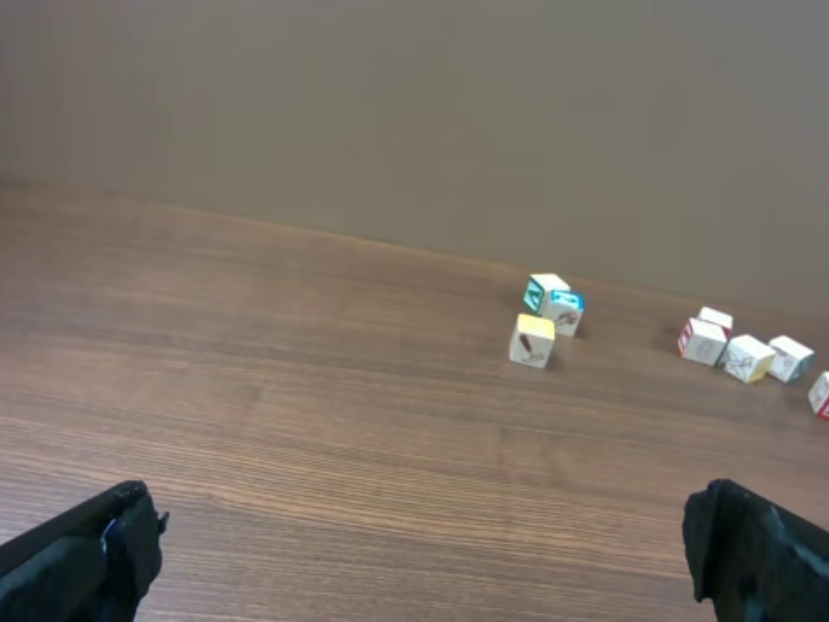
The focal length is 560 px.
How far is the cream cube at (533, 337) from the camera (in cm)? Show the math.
Real span ~ 3.7 cm
Edge pixels: (527, 363), (538, 319)
Span in pixels = sqrt((538 - 527)**2 + (363 - 319)**2) = 45 px
Depth = focal length * real span / span in pixels = 560 * 3.7 / 45 = 46.0 cm
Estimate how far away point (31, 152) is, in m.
0.598
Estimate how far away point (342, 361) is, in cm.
42.4
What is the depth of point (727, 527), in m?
0.087
